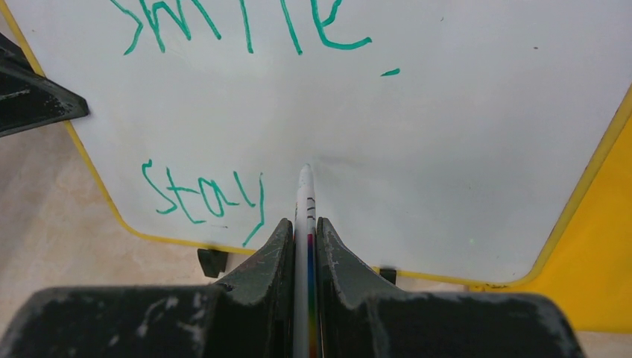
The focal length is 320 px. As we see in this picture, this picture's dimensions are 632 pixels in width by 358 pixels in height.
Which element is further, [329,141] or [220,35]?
[329,141]

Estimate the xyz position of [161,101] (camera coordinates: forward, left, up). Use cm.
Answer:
(21.7, 10.5, 5.4)

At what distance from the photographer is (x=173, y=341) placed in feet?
0.099

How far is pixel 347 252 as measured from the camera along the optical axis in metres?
0.100

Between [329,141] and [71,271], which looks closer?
[329,141]

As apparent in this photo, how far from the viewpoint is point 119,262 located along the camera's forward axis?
12.91 inches

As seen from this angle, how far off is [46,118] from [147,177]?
78mm

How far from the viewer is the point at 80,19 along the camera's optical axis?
0.635ft

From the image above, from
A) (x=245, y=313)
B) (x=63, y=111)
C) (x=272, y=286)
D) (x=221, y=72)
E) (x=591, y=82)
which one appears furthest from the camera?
(x=63, y=111)

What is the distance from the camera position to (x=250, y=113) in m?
0.209

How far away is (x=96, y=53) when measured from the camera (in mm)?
205

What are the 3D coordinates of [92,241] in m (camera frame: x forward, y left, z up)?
(0.339, 0.238, -0.064)

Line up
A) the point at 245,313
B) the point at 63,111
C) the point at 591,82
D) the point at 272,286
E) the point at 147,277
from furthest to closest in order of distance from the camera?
the point at 147,277 → the point at 63,111 → the point at 591,82 → the point at 272,286 → the point at 245,313

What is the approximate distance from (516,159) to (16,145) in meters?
0.530

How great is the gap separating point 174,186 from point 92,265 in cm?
15.9

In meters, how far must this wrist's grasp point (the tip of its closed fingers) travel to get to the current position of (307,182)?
0.044

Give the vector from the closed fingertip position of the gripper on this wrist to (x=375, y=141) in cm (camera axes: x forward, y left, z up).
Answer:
(5.2, -4.1, 4.5)

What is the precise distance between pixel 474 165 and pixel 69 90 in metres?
0.280

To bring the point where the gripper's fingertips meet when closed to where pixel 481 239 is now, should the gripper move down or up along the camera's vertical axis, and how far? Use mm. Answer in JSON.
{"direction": "down", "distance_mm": 21}

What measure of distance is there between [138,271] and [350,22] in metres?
0.304

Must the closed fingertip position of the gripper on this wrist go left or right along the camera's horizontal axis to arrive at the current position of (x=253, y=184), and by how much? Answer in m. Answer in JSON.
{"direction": "left", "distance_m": 0.044}

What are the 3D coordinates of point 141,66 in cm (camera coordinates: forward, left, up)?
(20.5, 11.2, 7.3)

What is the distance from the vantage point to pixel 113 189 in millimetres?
281

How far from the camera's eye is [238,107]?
0.207 metres

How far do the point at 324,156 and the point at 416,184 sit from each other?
6.4cm

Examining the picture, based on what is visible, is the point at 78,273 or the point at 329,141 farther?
the point at 78,273

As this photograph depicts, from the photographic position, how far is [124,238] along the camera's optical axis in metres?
0.335
